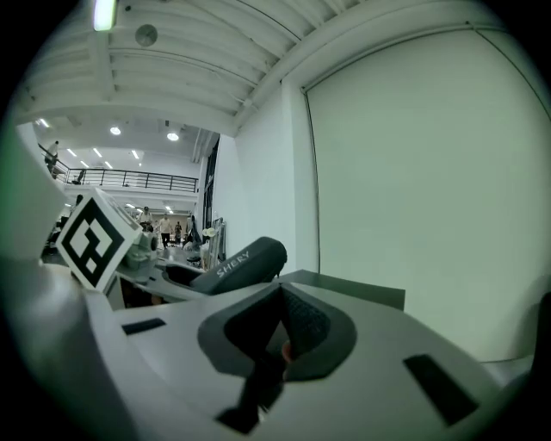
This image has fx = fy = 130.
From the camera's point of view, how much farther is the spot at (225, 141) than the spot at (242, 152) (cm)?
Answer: 77 cm.
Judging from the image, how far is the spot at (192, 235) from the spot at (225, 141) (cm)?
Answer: Close to 521 cm.
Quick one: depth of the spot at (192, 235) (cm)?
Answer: I'd estimate 577 cm.
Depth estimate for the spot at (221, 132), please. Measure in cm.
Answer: Approximately 178 cm.
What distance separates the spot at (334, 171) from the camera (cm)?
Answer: It's 81 cm away.
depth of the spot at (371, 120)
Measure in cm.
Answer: Roughly 58 cm.
